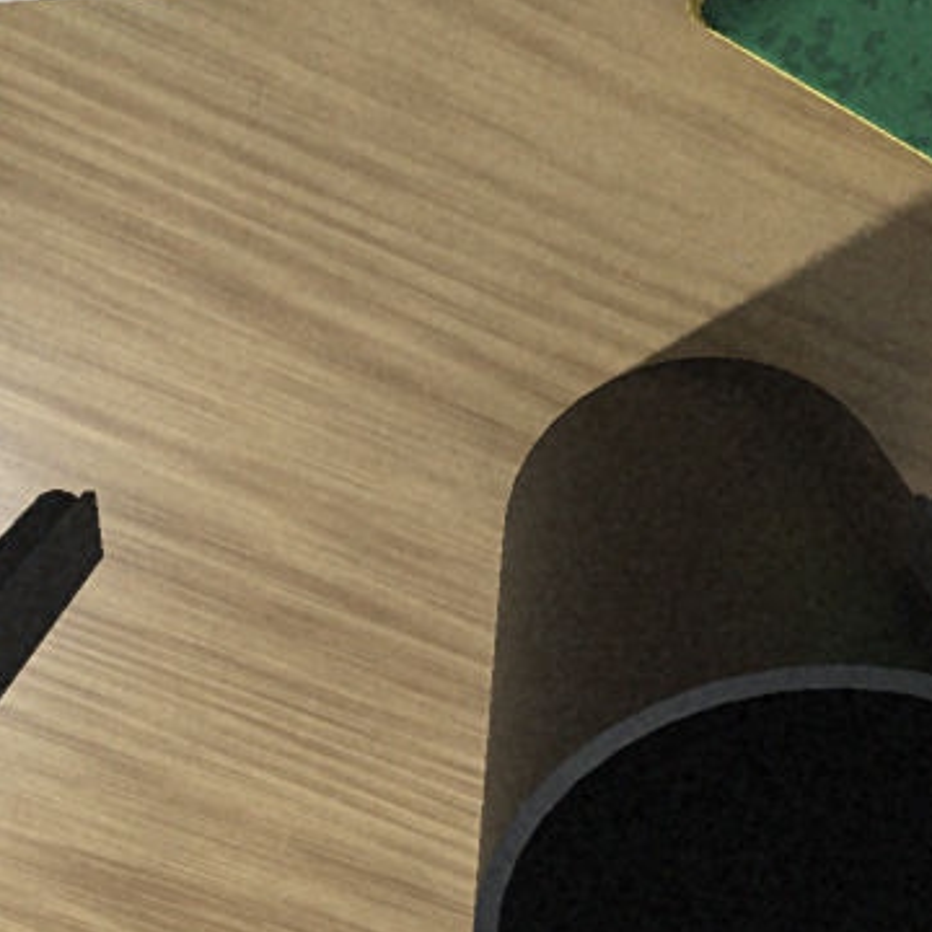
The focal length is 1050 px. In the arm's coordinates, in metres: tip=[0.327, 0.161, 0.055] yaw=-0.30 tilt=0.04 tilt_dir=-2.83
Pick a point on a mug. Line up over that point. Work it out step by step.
Mug: at (777, 801)
Spot straight below the gripper: (521, 340)
Error right in the image ≈ 0.053 m
Error up in the image ≈ -0.082 m
Image right, in the arm's axes = (cos(yaw), sin(yaw)) = (cos(-0.30), sin(-0.30)) = (0.955, -0.296)
Image up, in the arm's axes = (-sin(yaw), cos(yaw)) = (0.296, 0.955)
Move = error right × image right + error up × image up = 0.053 × (0.955, -0.296) + (-0.082) × (0.296, 0.955) = (0.026, -0.094) m
New position = tip + move = (0.327, 0.161) + (0.026, -0.094) = (0.353, 0.067) m
Distance to move = √(0.026² + (-0.094)²) = 0.098 m
Lined up already (within 0.02 m)? 0.098 ≥ 0.02, so no
